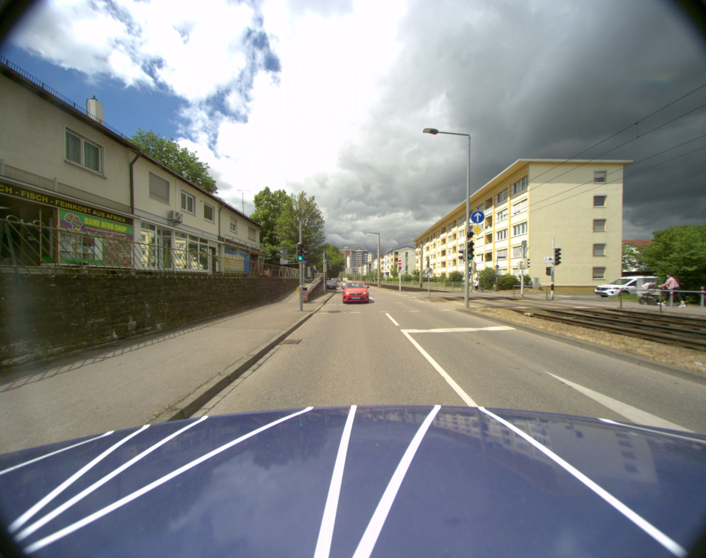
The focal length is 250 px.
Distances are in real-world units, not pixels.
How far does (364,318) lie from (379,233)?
3397cm

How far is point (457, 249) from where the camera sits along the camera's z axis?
48634mm

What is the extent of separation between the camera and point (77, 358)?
4.73 meters

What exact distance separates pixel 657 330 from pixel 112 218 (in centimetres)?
2137

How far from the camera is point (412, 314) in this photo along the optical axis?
1173 centimetres

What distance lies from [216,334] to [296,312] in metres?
5.10

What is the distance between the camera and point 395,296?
78.5 ft

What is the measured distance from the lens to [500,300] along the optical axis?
19.0 meters

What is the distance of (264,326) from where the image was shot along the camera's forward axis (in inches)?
330

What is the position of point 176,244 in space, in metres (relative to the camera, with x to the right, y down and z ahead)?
(-11.59, -2.41, 16.16)

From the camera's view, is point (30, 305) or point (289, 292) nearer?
point (30, 305)

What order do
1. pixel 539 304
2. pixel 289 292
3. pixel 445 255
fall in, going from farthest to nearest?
pixel 445 255, pixel 289 292, pixel 539 304

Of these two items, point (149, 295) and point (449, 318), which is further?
point (449, 318)

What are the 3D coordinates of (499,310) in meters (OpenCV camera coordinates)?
(7.11, 1.40, 12.12)

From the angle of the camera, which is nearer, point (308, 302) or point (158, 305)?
point (158, 305)

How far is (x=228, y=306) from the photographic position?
10.7 metres

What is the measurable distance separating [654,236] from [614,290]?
65.1m

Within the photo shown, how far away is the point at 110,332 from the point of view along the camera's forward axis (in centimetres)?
544

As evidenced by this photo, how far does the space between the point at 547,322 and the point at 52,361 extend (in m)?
13.5

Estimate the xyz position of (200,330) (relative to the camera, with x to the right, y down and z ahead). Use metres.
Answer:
(-4.75, 1.49, 7.66)

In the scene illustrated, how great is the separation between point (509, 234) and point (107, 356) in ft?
121

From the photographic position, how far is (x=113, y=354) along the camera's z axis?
513 centimetres

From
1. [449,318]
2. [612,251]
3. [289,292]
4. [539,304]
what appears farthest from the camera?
[612,251]
